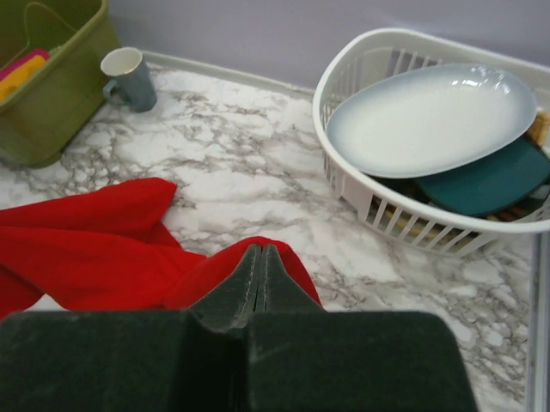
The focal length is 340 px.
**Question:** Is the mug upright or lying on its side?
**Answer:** The mug is standing upright.

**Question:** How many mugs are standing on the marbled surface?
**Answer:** One mug

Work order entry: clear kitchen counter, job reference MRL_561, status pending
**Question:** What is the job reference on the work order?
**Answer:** The job reference is MRL_561.

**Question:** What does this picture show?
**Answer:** A dark gripper is above a marbled surface with a red cloth, a grey-blue mug, a green tub and a white plastic basket holding dishes.

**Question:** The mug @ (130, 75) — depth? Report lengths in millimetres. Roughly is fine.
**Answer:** about 648 mm

